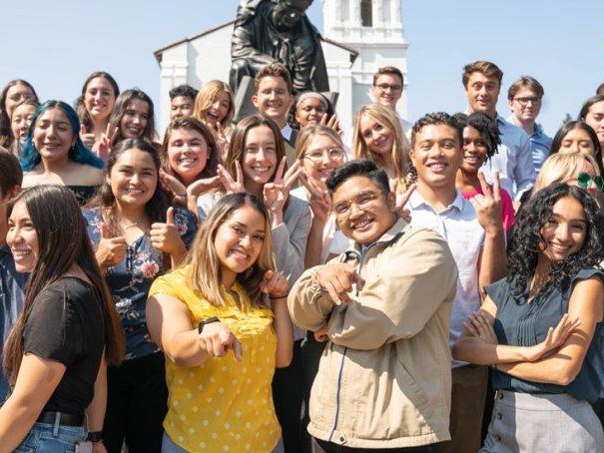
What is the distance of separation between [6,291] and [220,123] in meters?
3.94

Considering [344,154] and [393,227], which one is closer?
[393,227]

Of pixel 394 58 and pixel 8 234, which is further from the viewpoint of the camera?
pixel 394 58

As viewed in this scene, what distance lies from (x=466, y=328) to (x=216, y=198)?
1.53 m

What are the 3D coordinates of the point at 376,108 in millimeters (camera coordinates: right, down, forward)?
(503, -800, 5561)

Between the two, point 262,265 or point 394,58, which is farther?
point 394,58

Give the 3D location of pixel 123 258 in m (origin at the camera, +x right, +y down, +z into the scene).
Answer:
(-0.84, 0.15, 3.81)

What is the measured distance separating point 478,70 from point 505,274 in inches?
135

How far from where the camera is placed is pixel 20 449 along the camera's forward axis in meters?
3.00

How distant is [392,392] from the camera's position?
3.33m

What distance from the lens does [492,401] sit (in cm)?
425

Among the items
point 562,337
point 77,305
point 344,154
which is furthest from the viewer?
point 344,154

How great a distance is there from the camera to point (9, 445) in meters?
2.93

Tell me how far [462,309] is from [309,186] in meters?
1.03

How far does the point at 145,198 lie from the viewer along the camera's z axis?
13.4 feet

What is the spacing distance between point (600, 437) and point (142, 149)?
8.32 feet

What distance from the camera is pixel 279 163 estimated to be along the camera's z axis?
16.2ft

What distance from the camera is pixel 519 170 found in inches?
269

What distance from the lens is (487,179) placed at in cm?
645

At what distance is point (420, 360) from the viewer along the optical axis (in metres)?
3.38

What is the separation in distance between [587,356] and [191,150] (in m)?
2.37

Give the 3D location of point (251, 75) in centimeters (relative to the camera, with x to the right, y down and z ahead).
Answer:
(-66, -196, 1054)

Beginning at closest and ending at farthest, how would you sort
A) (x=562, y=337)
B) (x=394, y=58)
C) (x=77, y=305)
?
(x=77, y=305) → (x=562, y=337) → (x=394, y=58)
